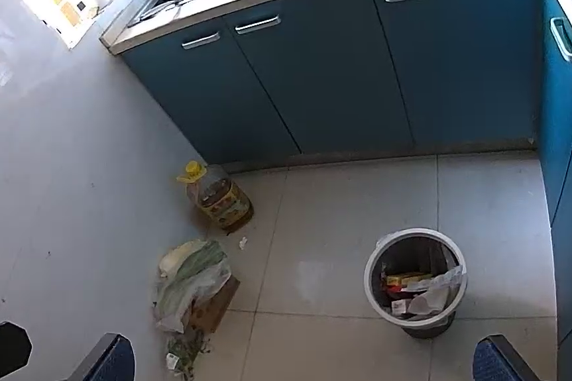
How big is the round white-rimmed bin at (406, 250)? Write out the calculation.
Real size ≈ 24.4 cm
Opposite edges: (394, 323), (439, 232)
Size in pixels = √((439 - 394)² + (323 - 232)²) = 102 px
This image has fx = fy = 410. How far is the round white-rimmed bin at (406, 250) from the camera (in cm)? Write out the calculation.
Distance from the camera = focal length · real size / size in pixels = 410 · 24.4 / 102 = 98.1 cm
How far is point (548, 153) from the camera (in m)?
1.005
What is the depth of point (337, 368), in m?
1.142
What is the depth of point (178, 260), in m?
1.290
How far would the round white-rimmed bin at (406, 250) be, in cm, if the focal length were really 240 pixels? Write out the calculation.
Distance from the camera = focal length · real size / size in pixels = 240 · 24.4 / 102 = 57.4 cm
